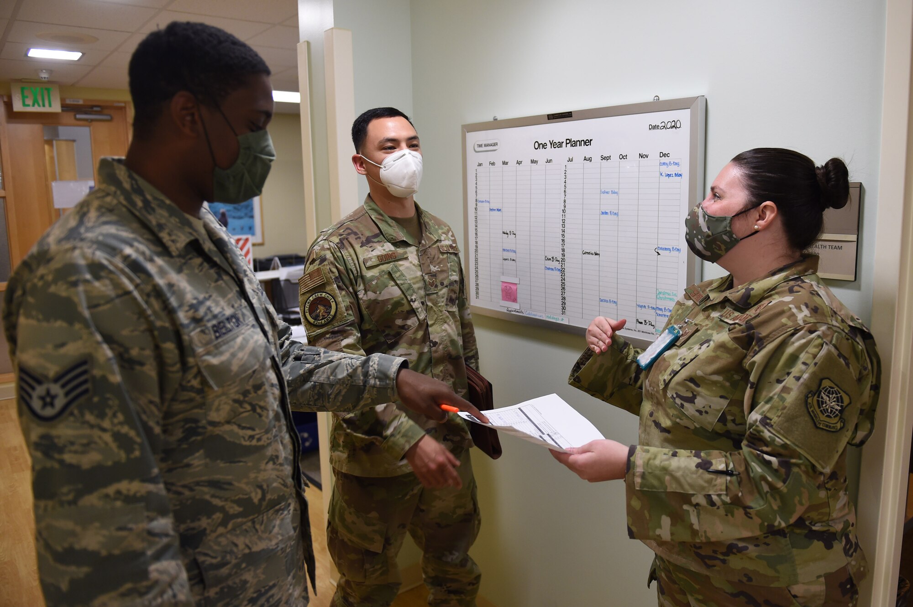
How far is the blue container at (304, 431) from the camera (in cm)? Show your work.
Edges: (300, 411), (311, 451)
True span ≈ 27.0 cm
Apparent span = sqrt((311 - 300)^2 + (451 - 411)^2) = 41 px
Focal length ≈ 630 px
Distance from the camera = focal length * true span / apparent span = 630 * 27.0 / 41 = 414.9 cm
